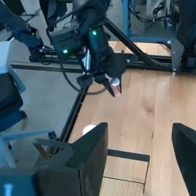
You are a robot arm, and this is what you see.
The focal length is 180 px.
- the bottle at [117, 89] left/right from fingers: left: 1 in
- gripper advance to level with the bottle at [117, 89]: 17 in
